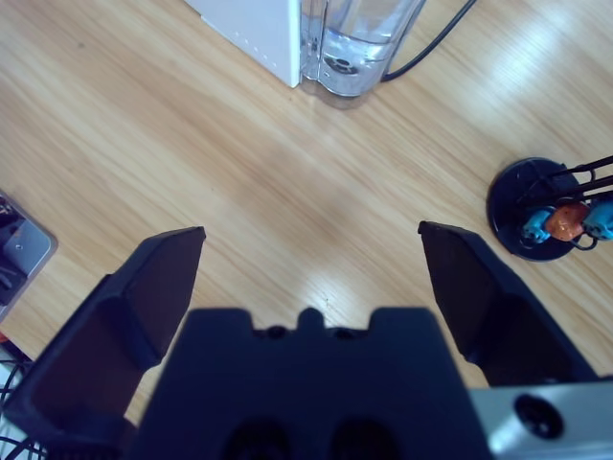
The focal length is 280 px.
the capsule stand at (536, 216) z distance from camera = 26.6 cm
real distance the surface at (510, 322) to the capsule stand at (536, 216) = 25.5 cm
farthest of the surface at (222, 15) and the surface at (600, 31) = the surface at (600, 31)
